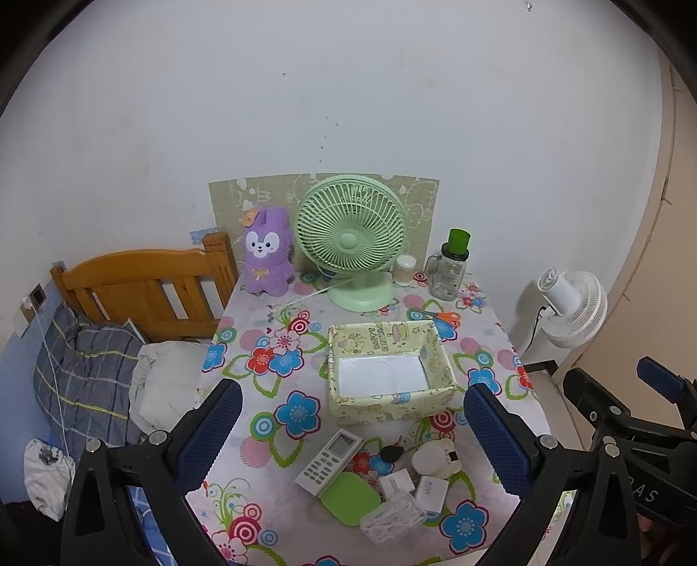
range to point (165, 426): 46.1 cm.
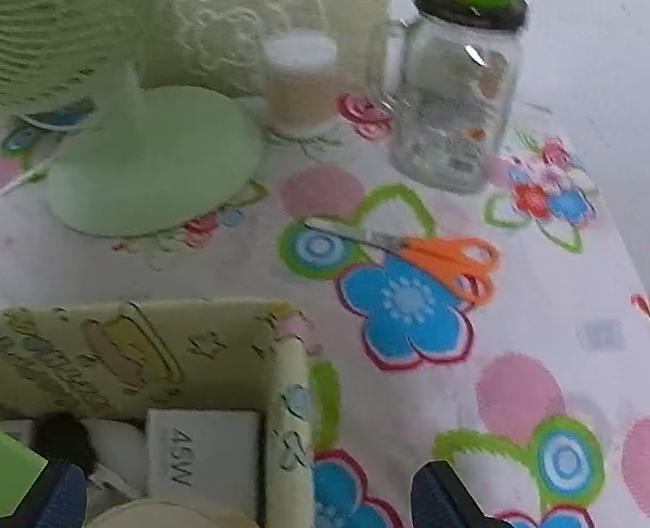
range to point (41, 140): 41.8 cm.
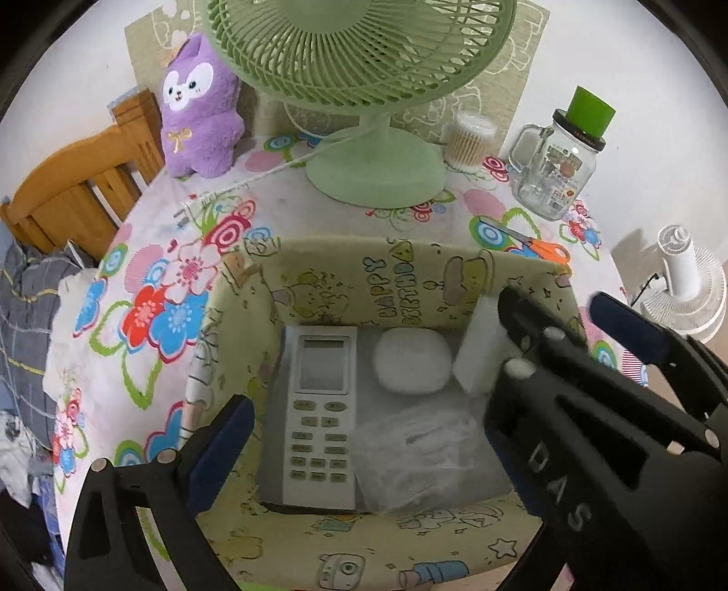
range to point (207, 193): 28.6 cm.
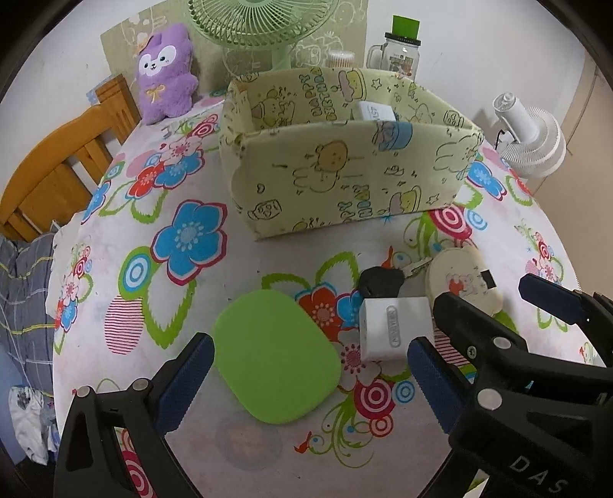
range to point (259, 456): 11.9 cm.
